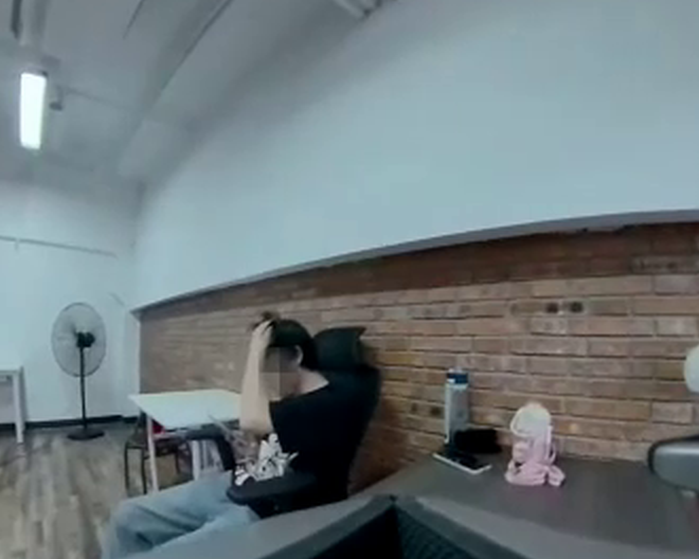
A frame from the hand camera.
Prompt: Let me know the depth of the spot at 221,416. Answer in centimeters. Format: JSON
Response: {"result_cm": 125.4}

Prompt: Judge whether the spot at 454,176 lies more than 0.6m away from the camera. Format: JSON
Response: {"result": true}

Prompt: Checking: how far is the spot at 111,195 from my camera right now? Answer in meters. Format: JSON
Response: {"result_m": 3.466}

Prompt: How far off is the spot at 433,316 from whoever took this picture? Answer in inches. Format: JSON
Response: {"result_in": 43.2}

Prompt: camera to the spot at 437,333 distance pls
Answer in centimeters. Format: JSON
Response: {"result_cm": 107.0}

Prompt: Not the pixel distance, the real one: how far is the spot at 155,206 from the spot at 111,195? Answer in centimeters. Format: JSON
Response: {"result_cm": 78.4}

